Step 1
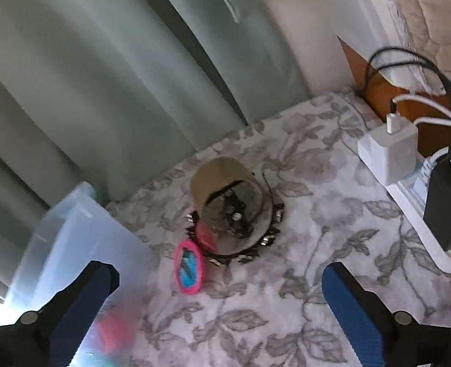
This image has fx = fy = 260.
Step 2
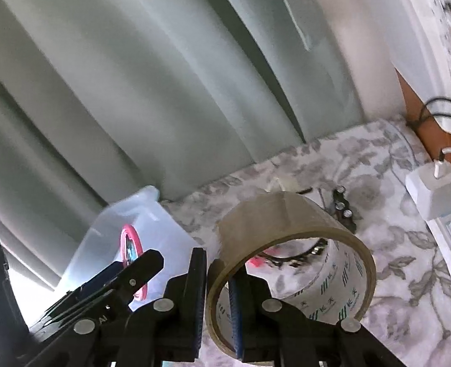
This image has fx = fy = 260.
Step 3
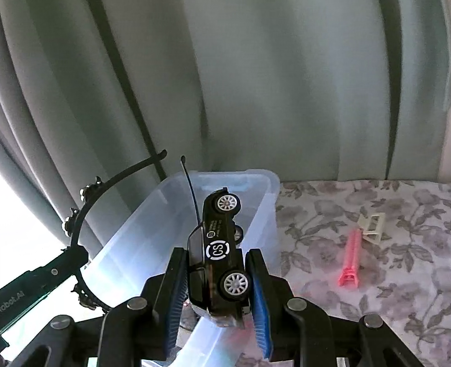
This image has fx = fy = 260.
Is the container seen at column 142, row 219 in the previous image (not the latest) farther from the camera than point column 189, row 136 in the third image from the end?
No
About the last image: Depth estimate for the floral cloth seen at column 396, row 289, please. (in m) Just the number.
0.302
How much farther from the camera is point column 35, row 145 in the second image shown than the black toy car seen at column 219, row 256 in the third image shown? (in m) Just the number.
0.374
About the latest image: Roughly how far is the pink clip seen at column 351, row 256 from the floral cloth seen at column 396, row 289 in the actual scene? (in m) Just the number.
0.096
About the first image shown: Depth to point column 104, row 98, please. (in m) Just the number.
0.416
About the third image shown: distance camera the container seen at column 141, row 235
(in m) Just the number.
0.401
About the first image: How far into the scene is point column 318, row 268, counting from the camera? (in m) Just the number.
0.242
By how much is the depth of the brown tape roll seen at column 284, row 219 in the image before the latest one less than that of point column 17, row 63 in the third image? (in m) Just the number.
0.154
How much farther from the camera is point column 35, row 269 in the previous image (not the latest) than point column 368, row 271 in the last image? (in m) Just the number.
0.064
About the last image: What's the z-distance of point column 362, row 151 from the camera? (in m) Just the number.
0.452
